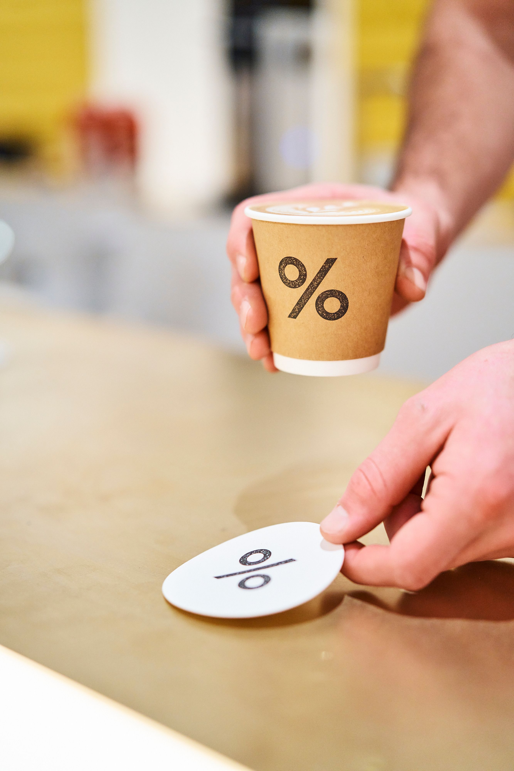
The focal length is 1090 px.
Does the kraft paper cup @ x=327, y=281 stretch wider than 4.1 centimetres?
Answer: yes
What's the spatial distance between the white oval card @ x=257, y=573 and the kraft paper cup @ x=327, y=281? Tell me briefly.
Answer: Just about 15.3 centimetres.
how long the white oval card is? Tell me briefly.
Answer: Around 8.4 centimetres long.
